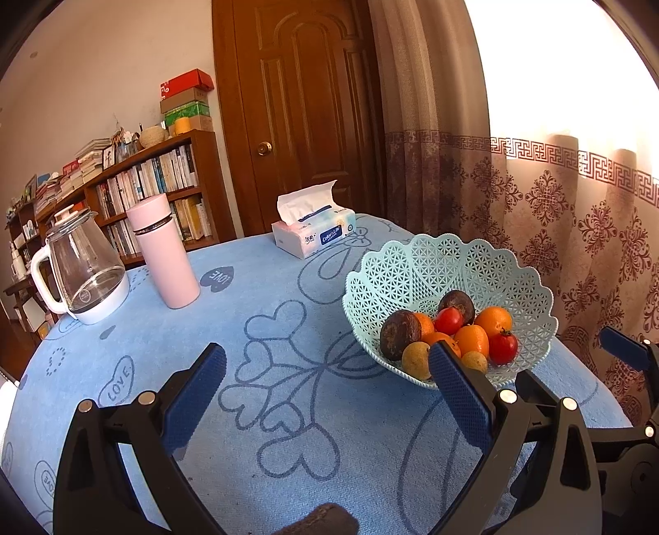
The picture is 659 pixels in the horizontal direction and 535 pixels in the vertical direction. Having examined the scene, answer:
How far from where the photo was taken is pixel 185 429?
0.204ft

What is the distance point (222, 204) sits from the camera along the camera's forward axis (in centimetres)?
116.5

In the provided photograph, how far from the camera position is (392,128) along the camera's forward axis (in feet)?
2.913

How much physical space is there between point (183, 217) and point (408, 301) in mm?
1170

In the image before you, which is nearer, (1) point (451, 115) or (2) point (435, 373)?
(2) point (435, 373)

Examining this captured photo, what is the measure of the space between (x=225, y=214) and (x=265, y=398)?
1.171 m

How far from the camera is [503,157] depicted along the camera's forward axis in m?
0.521

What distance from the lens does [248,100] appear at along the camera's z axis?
1.000m

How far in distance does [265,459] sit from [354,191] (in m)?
1.257

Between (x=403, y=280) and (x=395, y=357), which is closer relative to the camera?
(x=395, y=357)

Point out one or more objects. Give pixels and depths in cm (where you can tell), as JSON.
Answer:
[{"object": "panelled dark wooden door", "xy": [305, 107], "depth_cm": 104.8}, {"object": "pale pink cylindrical flask", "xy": [163, 251], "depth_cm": 28.9}, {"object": "white handle", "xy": [41, 284]}]

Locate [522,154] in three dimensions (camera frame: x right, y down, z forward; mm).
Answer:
(464, -278, 420)

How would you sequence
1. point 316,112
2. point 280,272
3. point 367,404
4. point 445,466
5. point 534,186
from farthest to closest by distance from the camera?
point 316,112 → point 534,186 → point 280,272 → point 367,404 → point 445,466

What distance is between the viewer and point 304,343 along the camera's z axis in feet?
0.819

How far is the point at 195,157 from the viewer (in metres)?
0.920

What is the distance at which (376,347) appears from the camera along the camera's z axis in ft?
0.684

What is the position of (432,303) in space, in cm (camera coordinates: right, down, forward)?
(12.1, 3.7, 27.2)

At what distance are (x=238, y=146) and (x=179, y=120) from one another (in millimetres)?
348
